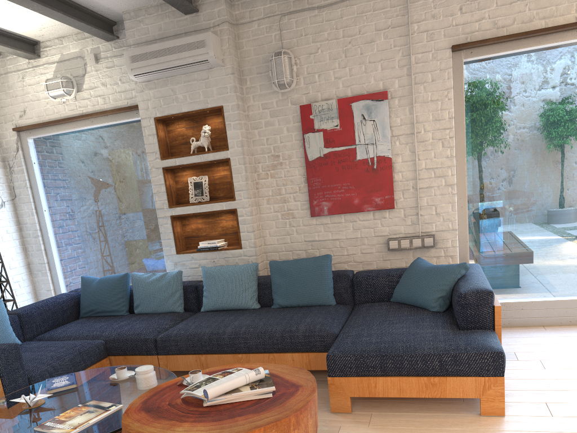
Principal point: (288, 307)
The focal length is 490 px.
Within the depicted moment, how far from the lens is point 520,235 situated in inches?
162

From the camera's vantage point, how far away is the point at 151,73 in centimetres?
420

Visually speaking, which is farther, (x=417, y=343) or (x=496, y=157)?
(x=496, y=157)

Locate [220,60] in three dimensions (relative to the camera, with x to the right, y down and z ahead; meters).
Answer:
(-0.57, -2.07, 4.10)

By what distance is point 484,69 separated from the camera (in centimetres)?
389

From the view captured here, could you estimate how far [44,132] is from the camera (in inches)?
198

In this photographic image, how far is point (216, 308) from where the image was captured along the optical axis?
4.23 metres

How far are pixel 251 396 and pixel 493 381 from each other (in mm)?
1387

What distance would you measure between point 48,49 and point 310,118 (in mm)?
2720

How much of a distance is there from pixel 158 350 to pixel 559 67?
3773 millimetres

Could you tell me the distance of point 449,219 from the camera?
415 cm

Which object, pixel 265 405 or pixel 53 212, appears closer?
pixel 265 405

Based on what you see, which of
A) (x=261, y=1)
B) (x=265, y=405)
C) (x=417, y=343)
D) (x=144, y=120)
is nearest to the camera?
(x=265, y=405)

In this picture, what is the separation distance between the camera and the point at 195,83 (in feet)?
14.0

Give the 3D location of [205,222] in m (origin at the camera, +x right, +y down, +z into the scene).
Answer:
(-0.81, -0.83, 4.76)

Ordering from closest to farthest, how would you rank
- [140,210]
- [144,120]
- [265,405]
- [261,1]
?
[265,405] → [261,1] → [144,120] → [140,210]

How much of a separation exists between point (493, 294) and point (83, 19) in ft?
13.0

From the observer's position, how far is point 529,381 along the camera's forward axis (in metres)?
3.16

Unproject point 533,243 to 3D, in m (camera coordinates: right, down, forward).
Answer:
(2.05, -0.54, 4.11)

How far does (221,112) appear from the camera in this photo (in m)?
4.45

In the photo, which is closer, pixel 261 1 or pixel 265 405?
pixel 265 405

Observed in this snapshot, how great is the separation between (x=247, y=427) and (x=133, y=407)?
0.66 meters

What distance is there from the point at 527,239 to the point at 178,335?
2976mm
